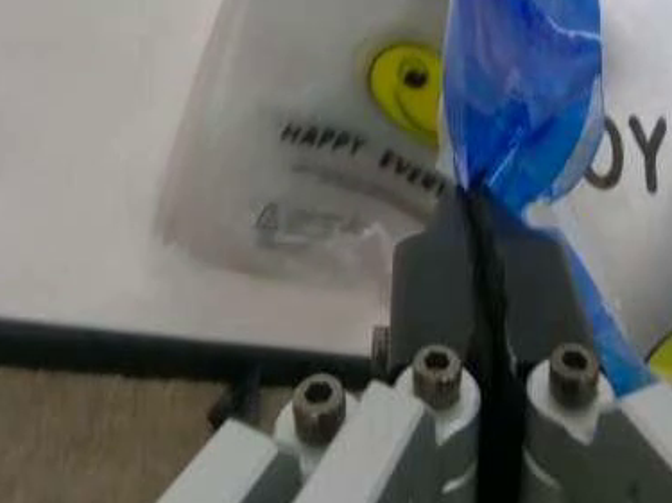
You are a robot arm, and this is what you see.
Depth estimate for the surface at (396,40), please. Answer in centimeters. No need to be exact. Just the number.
43
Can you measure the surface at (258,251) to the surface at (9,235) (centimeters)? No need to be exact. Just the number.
21
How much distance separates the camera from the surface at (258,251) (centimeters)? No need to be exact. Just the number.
50
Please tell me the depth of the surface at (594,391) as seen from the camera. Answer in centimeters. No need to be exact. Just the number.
9
